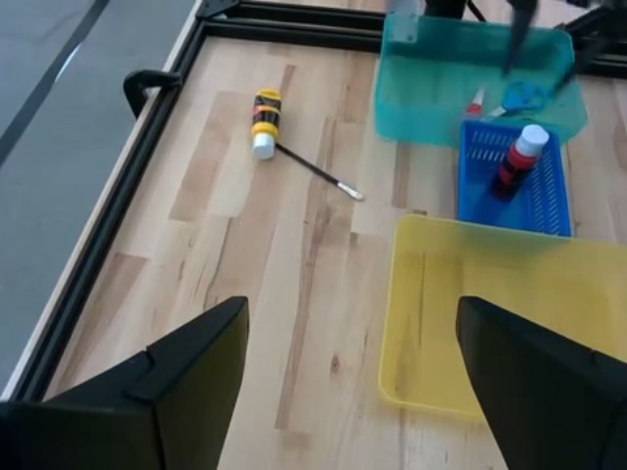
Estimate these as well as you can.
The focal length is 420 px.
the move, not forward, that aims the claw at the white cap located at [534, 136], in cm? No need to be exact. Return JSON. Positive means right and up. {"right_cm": 22, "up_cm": 1}
